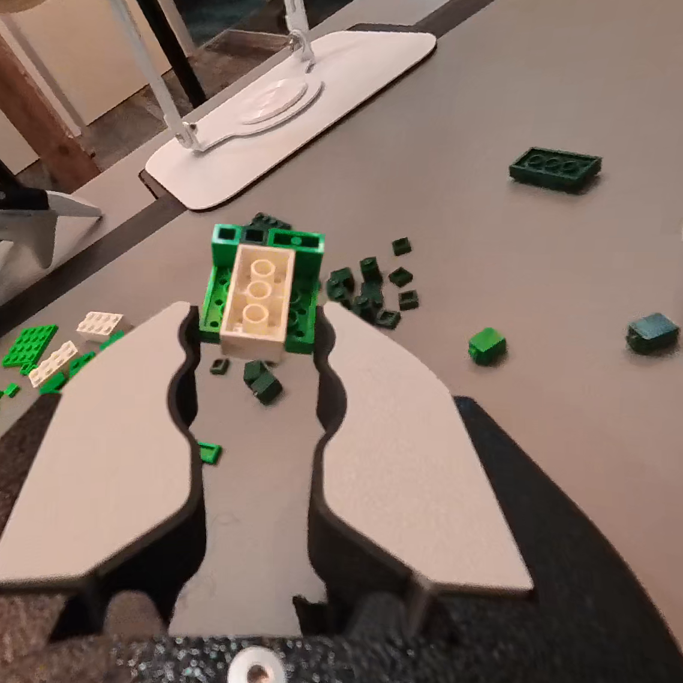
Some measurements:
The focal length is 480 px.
What depth would a depth sensor at the camera report for the spot at (632, 229) (centimetres)? Roughly is fine. Just the number.
21
The spot at (457, 644) — depth (centimetres)? Roughly is fine. Just the number.
6
How far away from the viewer does the spot at (211, 391) sit (centimetres)? Roughly is fine. Just the number.
22
How distant is the spot at (211, 391) from the spot at (532, 499) (centimetres)? Roughly is fine. Just the number.
17
Distance from the spot at (506, 577) to the spot at (632, 229) (centimetres)? Roughly is fine. Just the number.
18
The spot at (532, 499) — depth (centimetres)? Roughly is fine. Just the number.
8
Looking at this photo, what's the depth of the spot at (435, 258) (centimetres)? Roughly is fine. Just the number.
23
Determine the distance from the spot at (406, 69) to the spot at (435, 258). (in centimetres) Roughly is fine. Just the number.
20
